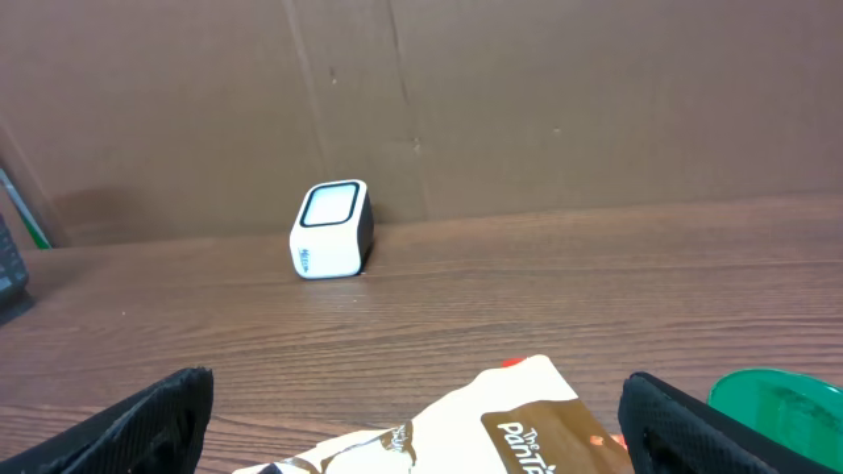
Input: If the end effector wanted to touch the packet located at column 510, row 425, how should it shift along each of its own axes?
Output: right by 5.1cm; down by 12.5cm; forward by 10.1cm
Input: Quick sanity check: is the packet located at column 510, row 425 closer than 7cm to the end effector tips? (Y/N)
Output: N
